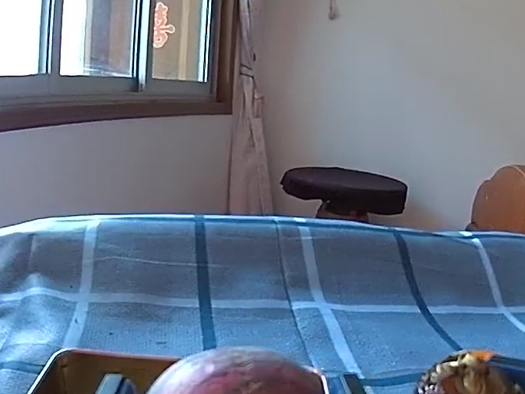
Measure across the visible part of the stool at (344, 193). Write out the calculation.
Actual size ≈ 57.8 cm
Endpoints: (281, 187), (405, 200)
Size in the image = √((405 − 281)² + (200 − 187)²) = 125 px
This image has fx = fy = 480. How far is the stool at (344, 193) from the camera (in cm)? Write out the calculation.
Distance from the camera = focal length × actual size / size in the image = 480 × 57.8 / 125 = 222.0 cm
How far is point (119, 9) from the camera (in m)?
1.640
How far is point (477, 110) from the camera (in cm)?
217.0
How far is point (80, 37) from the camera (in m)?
1.488
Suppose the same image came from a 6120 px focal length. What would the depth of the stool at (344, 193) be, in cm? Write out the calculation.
Distance from the camera = focal length × actual size / size in the image = 6120 × 57.8 / 125 = 2829.9 cm
